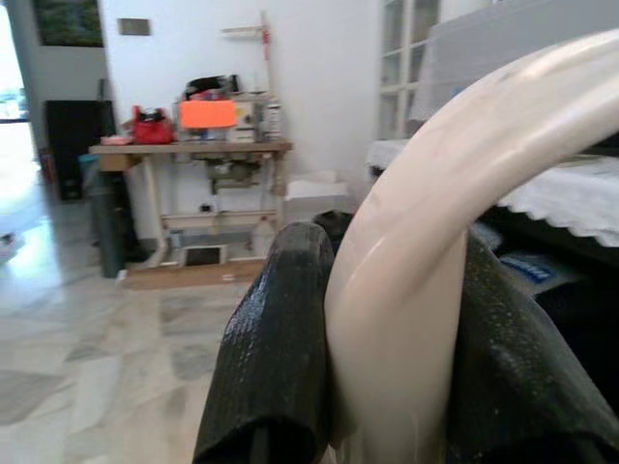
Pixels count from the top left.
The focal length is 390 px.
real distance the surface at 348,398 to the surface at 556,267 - 1060 mm
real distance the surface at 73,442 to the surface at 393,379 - 1269 mm
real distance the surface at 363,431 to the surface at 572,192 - 977 mm
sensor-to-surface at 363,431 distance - 61 mm
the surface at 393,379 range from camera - 58 mm
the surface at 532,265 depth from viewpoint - 961 mm
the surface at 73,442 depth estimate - 1020 mm
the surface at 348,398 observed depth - 61 mm
